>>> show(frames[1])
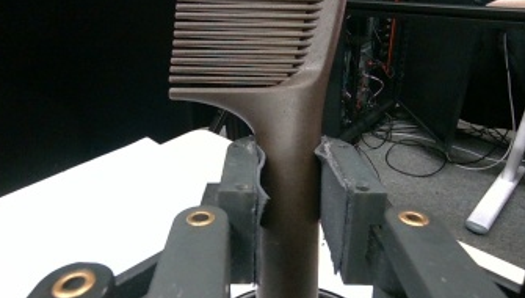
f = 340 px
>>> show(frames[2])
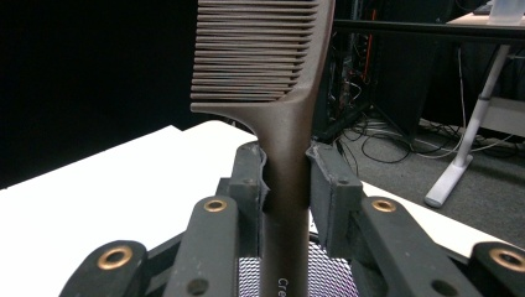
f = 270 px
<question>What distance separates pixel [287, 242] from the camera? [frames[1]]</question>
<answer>About 9.8 cm.</answer>
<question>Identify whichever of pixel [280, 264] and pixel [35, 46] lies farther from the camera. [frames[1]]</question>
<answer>Pixel [35, 46].</answer>
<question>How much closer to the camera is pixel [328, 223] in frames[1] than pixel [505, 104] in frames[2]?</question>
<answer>106.7 cm.</answer>
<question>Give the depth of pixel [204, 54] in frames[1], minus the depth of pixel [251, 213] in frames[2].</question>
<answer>2.1 cm.</answer>
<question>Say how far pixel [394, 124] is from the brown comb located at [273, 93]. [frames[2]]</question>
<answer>About 177.6 cm.</answer>
